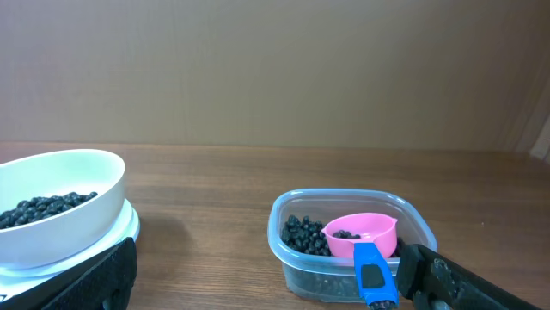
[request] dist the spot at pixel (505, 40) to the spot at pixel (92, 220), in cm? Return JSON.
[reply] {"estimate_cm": 72.7}
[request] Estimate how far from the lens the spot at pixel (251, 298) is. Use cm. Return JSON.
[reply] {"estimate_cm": 28.8}
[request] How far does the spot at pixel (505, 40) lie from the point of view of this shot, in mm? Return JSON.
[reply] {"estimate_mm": 522}
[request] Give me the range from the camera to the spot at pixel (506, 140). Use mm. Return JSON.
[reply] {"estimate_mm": 611}
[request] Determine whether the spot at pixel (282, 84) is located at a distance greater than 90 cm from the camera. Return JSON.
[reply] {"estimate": false}
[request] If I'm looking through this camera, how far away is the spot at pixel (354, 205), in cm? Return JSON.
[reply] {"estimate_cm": 33.5}
